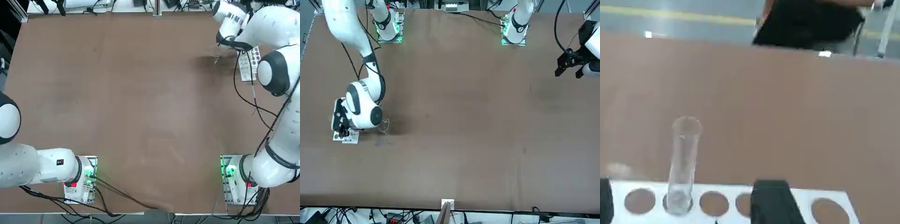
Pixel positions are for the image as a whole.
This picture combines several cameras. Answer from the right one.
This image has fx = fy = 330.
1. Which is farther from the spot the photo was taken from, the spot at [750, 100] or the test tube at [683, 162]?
The spot at [750, 100].
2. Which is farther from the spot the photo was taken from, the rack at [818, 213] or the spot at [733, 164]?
The spot at [733, 164].
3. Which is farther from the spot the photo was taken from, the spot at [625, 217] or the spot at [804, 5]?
The spot at [804, 5].
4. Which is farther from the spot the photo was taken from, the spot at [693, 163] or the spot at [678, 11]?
The spot at [678, 11].
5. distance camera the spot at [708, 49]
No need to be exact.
0.66 m.
